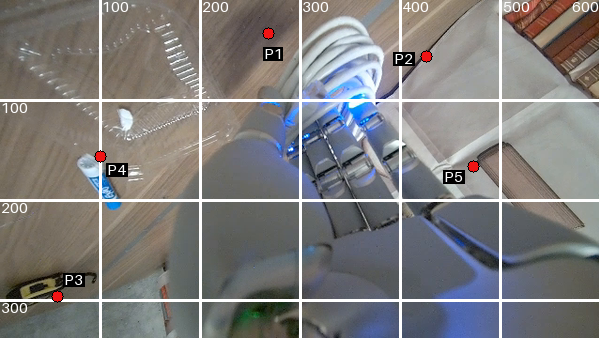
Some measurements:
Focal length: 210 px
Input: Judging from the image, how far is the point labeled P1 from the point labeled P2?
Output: Close to 35.1cm.
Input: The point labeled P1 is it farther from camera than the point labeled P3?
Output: No
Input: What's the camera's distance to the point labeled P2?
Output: It's roughly 41.2cm from the lens.
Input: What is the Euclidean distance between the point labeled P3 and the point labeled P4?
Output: approx 60.5cm
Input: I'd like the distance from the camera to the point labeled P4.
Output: The depth is 25.2cm.
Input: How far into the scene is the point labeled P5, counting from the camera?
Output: It's roughly 39.8cm from the lens.
